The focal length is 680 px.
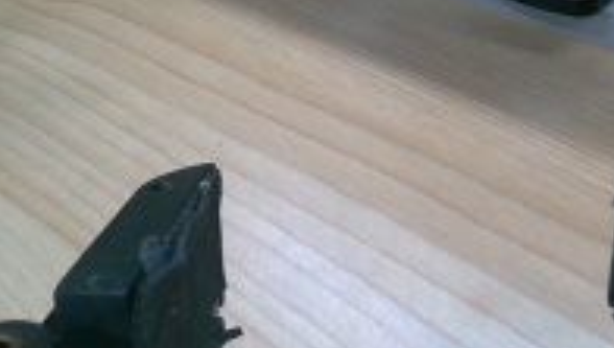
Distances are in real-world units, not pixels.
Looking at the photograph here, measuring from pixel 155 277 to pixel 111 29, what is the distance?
19.8cm

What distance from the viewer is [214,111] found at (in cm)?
21.4

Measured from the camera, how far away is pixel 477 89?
193mm

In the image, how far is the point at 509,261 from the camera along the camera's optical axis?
158 millimetres

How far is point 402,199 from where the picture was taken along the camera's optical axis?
0.18 metres

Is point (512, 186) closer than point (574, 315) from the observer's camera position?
No

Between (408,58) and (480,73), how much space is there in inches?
0.93

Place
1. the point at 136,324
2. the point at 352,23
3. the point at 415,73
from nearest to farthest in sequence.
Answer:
the point at 136,324
the point at 415,73
the point at 352,23

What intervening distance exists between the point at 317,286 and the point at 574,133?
0.08 meters

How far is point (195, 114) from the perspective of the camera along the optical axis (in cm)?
21.6

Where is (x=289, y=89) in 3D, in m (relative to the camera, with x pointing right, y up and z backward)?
(-0.005, 0.026, -0.212)

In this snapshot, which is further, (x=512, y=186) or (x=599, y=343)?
(x=512, y=186)

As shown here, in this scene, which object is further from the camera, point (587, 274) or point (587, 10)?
point (587, 10)

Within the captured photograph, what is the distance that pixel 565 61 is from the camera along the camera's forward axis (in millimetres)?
191

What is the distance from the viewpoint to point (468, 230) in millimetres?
166

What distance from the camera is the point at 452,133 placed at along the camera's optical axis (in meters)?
0.19

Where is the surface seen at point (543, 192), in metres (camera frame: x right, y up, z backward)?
(0.060, -0.005, -0.167)

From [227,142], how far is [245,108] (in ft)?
0.05

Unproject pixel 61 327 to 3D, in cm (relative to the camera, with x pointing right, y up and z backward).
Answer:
(-2.5, -1.6, -7.2)

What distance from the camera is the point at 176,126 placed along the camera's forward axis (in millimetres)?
215

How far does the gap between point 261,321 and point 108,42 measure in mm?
132

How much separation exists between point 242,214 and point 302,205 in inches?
0.66

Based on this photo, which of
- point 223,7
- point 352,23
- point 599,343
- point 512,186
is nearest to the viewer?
point 599,343
